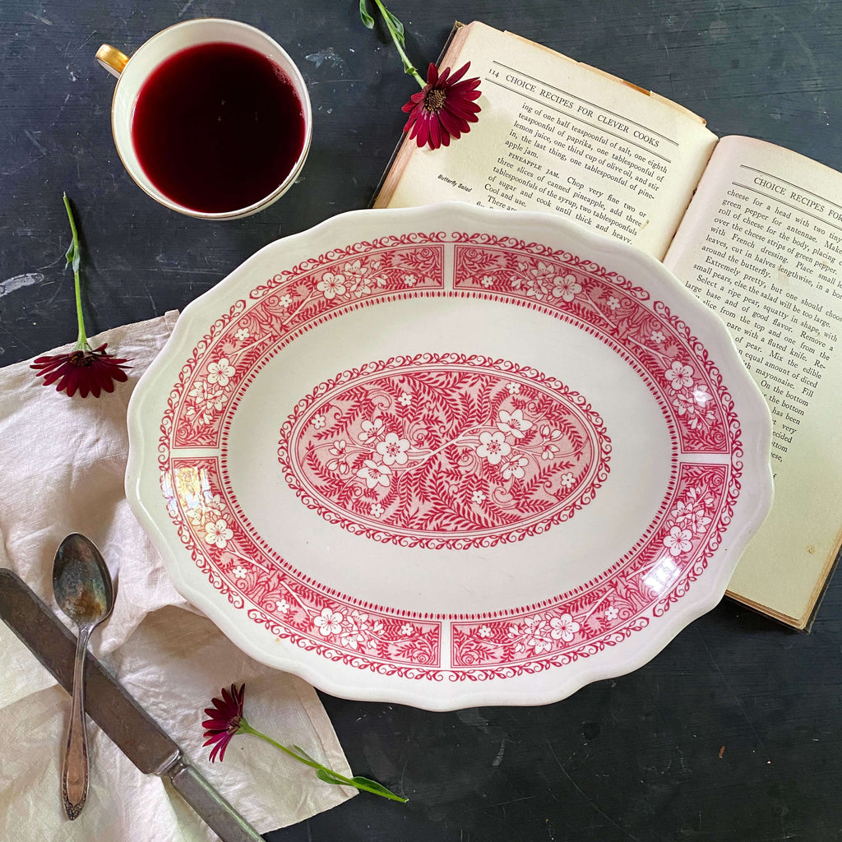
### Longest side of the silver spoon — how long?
143 mm

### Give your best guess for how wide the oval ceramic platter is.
314 mm

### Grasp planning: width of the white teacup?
90 mm

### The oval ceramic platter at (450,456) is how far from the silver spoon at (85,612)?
200 mm

